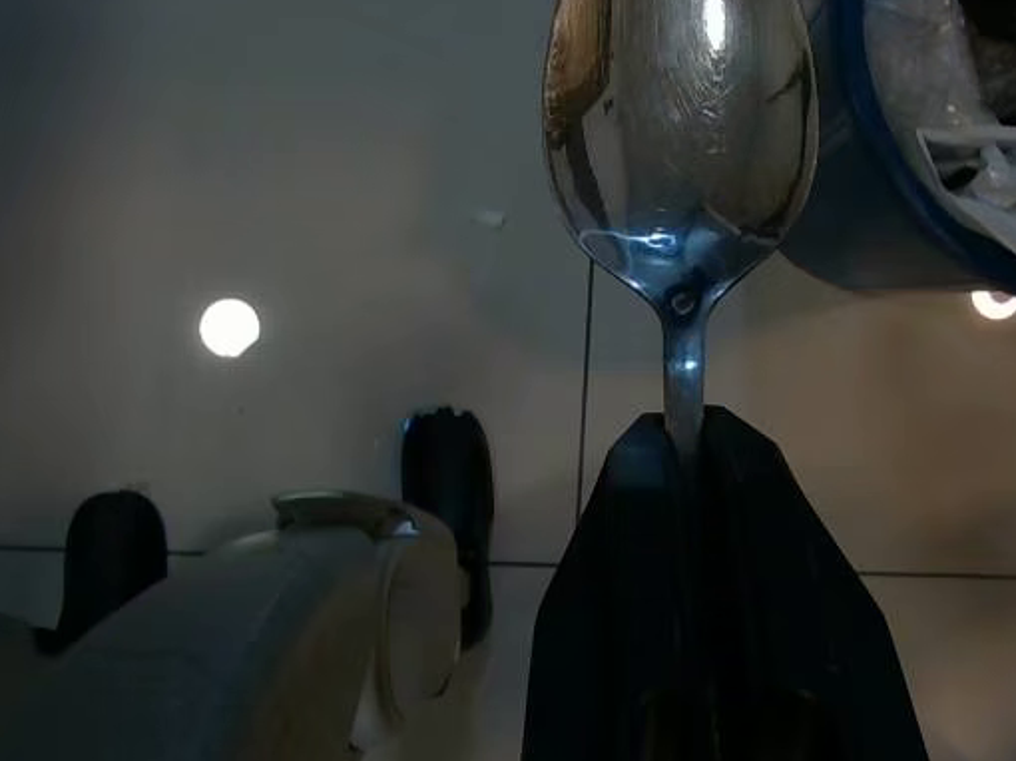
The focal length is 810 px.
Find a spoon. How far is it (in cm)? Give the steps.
Pixel: (682, 96)
Edge pixels: (546, 166), (813, 166)
Apparent size = 813 - 546 = 267 px
True size ~ 4.0 cm
Distance from the camera = focal length * true size / apparent size = 810 * 4.0 / 267 = 12.1 cm
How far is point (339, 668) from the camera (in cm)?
23.9
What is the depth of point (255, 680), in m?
0.186
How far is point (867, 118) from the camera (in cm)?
36.7
